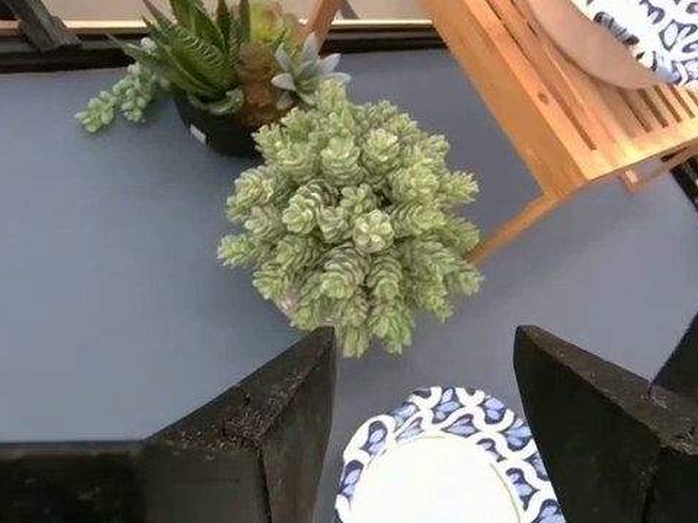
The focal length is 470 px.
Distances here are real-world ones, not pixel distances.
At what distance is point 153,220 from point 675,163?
0.584m

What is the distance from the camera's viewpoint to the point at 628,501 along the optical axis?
6.2 cm

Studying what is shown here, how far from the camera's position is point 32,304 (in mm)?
281

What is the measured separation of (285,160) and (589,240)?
40.6 centimetres

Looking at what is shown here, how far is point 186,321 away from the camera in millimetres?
310

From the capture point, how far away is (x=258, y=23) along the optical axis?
31.5 centimetres

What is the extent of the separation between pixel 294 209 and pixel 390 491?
0.651ft

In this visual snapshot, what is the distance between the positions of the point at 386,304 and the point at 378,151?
7.9 cm

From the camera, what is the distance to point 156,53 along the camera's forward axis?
0.303m

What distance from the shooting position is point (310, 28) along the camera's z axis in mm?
413

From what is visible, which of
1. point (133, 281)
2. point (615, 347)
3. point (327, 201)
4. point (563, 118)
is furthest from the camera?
point (615, 347)

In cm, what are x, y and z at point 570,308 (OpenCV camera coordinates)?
(22.1, 4.7, 45.2)

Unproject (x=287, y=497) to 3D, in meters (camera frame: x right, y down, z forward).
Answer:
(-0.009, 0.035, 0.069)

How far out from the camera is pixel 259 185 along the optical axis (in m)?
0.246

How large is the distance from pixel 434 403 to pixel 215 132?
240 mm

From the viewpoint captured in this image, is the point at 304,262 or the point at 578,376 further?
the point at 304,262

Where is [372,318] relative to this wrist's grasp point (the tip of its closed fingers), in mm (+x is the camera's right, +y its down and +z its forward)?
(-5, 10, 139)

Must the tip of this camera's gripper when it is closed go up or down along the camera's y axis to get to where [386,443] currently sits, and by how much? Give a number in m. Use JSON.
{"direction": "down", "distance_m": 0.102}

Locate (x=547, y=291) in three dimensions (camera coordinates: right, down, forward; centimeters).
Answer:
(19.6, 2.9, 45.0)

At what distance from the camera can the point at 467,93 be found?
0.537 m

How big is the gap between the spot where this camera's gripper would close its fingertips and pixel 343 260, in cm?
12.5

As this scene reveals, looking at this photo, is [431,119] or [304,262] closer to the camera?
[304,262]

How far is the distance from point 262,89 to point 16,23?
18.1 centimetres

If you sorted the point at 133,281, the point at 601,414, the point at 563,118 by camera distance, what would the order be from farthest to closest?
1. the point at 133,281
2. the point at 563,118
3. the point at 601,414

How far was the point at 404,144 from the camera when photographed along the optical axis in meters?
0.262

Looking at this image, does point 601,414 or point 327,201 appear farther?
point 327,201

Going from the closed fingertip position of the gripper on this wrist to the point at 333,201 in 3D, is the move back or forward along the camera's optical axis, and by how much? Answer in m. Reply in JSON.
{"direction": "forward", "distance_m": 0.136}
